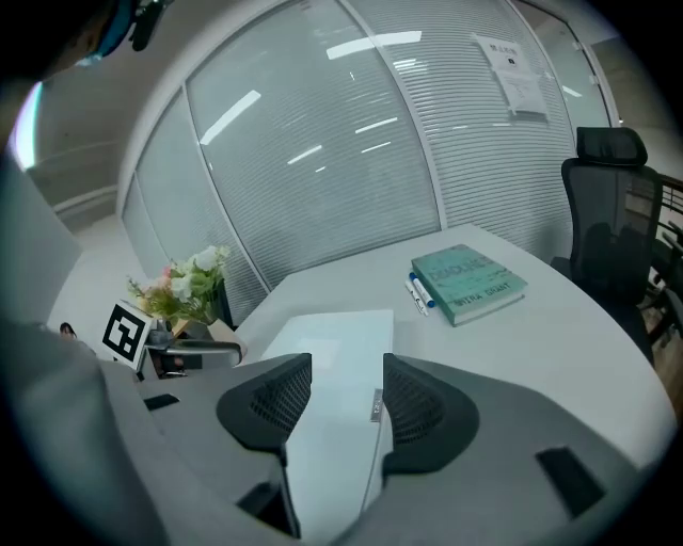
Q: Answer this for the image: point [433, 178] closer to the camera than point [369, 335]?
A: Nope.
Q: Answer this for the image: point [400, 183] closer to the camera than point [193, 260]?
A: Nope.
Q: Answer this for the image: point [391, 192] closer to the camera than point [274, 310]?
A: Nope.
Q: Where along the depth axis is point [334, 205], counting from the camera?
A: The camera is 75.3 centimetres from point [334, 205].
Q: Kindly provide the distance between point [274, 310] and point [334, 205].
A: ~55.1 centimetres
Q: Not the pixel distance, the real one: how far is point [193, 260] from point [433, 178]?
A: It's about 90.0 centimetres.
